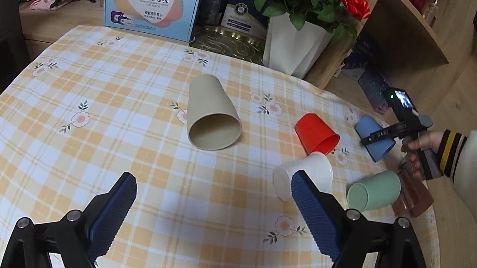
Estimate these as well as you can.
Q1. Dragging a cursor across the photo from the right edge to the left edge, which would it pass first, the red cup at pixel column 317, row 136 or the beige cup at pixel column 213, row 121?
A1. the red cup

Q2. Of the two sideways gaps around the red cup at pixel column 317, row 136, is the gap to the left border the larger one?
A2. yes

Q3. Reading across the image the way English is read, which one comes earlier, the green cup at pixel column 378, row 191 or the beige cup at pixel column 213, row 121?
A3. the beige cup

Q4. Right or left: which direction should I push the green cup at pixel column 378, row 191 to widen its gap from the photo's centre line?
A4. right

